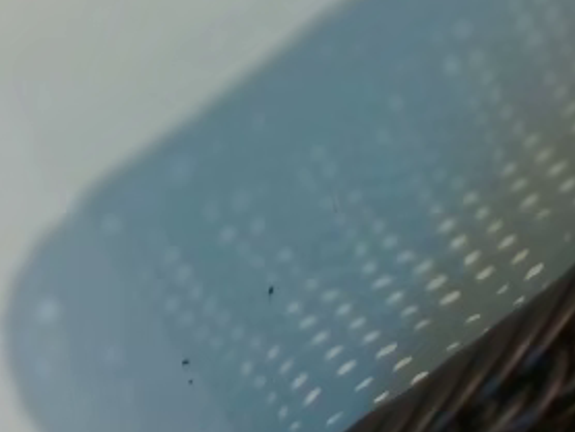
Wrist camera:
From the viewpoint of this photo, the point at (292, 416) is 232 millimetres away.
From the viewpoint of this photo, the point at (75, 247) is 223 millimetres away.
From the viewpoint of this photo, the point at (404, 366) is 234 millimetres away.
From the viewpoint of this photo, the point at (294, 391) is 232 millimetres away.
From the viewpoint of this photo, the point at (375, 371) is 233 millimetres away.
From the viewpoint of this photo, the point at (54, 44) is 222 millimetres away.
